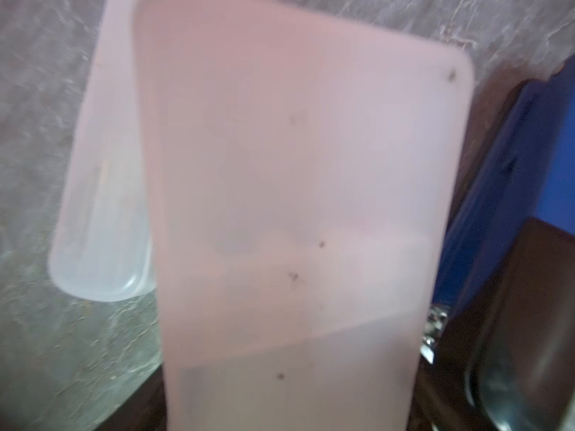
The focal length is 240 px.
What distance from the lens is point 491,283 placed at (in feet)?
0.27

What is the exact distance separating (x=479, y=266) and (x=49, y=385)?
26.4 centimetres

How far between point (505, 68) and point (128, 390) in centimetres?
29.3

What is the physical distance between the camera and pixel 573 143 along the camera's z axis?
0.09m

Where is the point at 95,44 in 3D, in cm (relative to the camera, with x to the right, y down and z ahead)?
(-16.0, -13.3, 20.1)

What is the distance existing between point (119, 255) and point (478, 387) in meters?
0.20

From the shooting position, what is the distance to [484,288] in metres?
0.08

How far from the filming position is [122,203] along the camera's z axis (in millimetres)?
174

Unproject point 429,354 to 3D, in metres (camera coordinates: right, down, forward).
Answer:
(0.066, 0.060, 0.112)

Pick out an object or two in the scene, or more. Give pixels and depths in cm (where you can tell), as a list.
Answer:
- frosted pencil case (305,186)
- blue box (566,167): 8.4 cm

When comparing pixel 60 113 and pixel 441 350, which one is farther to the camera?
pixel 60 113

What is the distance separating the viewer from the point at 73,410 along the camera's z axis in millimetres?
162

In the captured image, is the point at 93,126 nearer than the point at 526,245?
No

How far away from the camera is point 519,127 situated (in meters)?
0.12

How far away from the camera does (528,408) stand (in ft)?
0.23

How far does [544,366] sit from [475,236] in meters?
0.06

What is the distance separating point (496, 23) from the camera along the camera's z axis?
0.14m

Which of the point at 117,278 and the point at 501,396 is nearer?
the point at 501,396
